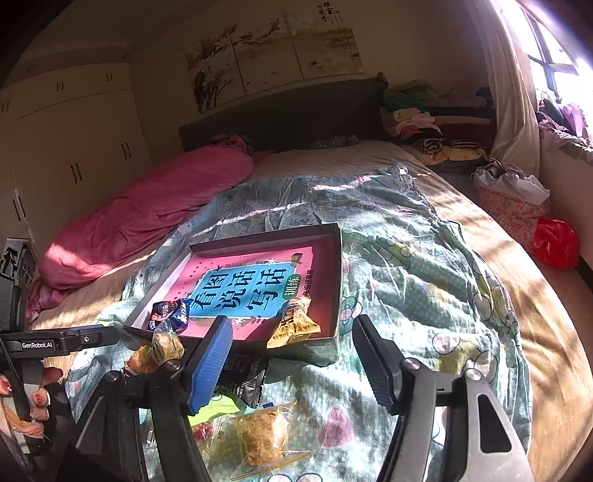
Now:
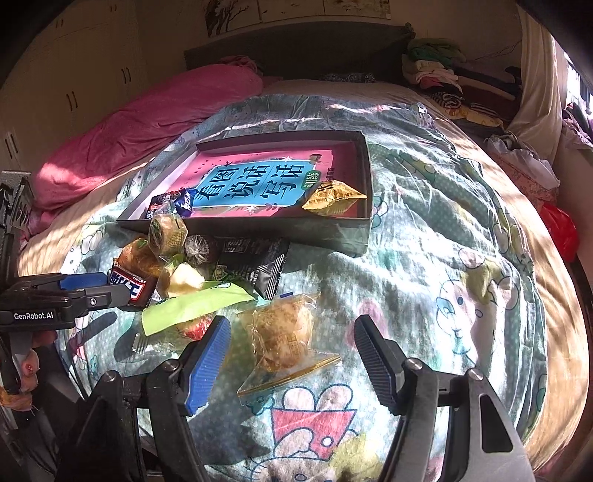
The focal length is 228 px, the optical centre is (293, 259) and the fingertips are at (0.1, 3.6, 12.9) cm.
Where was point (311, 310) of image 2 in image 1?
[287, 418]
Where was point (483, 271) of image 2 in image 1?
[457, 355]
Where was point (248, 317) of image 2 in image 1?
[237, 424]
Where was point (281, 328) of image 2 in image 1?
[259, 435]
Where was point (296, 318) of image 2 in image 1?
[271, 427]
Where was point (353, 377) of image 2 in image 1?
[322, 468]
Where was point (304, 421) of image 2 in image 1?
out of view
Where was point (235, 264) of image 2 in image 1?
[224, 380]
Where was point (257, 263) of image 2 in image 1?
[241, 380]
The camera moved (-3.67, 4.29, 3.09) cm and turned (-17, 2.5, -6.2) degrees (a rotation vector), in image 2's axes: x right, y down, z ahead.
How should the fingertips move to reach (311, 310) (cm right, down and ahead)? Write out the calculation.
Same point in image 1: (287, 418)
Lens distortion: significant, but it mostly cancels in the depth
Corrected for the turn = (287, 418) rotated by (17, -2.5, 6.2) degrees = (267, 331)
Shift in x = 267 - 311 = -44 px
Pixels from centre = 267 - 293 = -26 px
Depth = (focal length * move right - pixels from centre * move ahead) / shift = (228 * (-3.67) - (-26) * 3.09) / (-44) = (-836.76 - (-80.34)) / (-44) = -756.42 / (-44) = 17.2 cm
Right of the camera ≈ 1.3 cm
Down from the camera ≈ 4.0 cm
From the fingertips = (right, down, depth) - fingertips = (1.3, 4.0, 17.2) - (0.1, 3.6, 12.9) = (1.2, 0.4, 4.3) cm
If I closed now, would that point be between the fingertips? no
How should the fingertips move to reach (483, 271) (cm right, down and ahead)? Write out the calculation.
Same point in image 1: (457, 355)
Lens distortion: too large to triangulate
Depth by eye ≈ 15.5 cm
Right of the camera ≈ 17.4 cm
Down from the camera ≈ 1.2 cm
From the fingertips = (right, down, depth) - fingertips = (17.4, 1.2, 15.5) - (0.1, 3.6, 12.9) = (17.3, -2.4, 2.6) cm
If I closed now, would that point be between the fingertips? no
